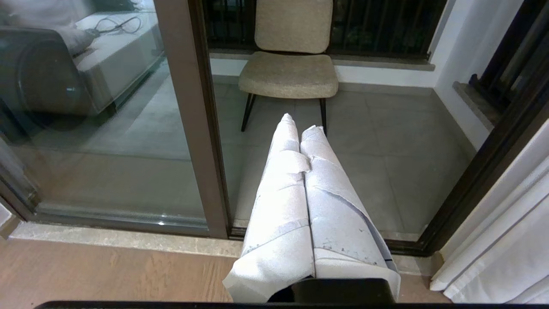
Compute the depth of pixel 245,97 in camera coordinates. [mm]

2222 mm

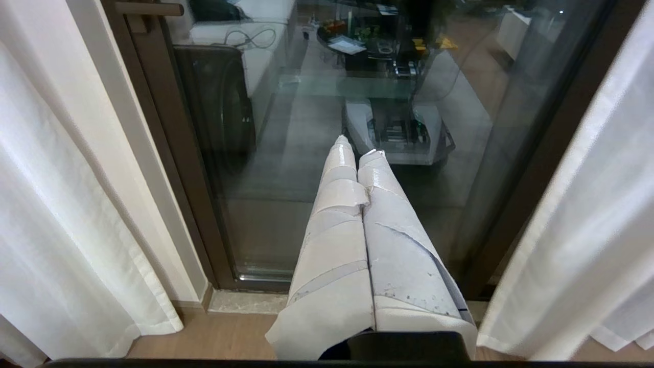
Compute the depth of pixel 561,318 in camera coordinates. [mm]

960 mm

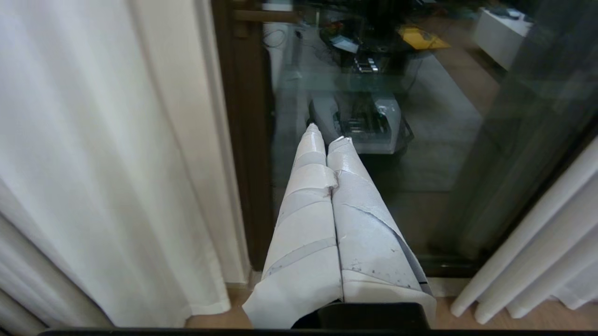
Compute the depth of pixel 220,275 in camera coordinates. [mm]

1029 mm

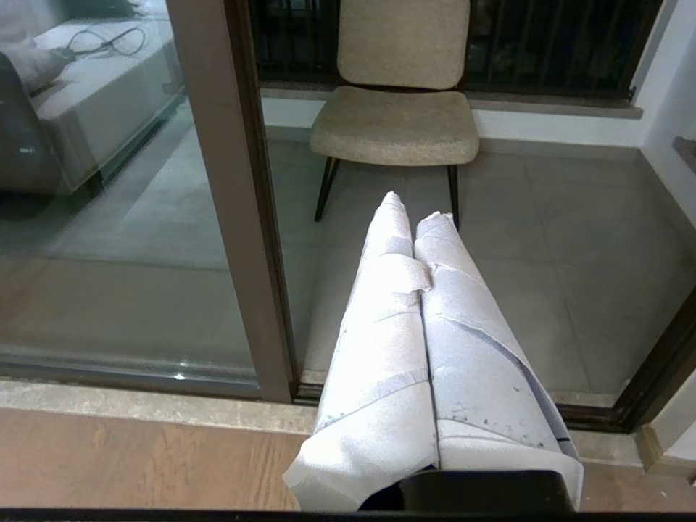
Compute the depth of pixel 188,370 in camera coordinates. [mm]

1313 mm

